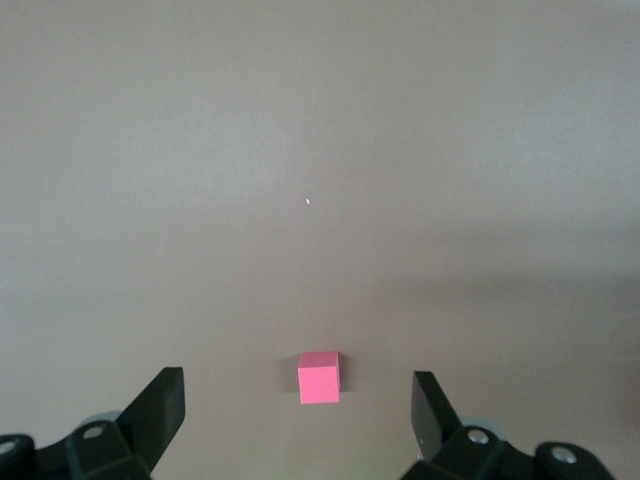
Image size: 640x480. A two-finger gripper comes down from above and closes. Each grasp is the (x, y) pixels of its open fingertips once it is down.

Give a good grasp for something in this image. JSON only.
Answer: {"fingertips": [[295, 377], [345, 374]]}

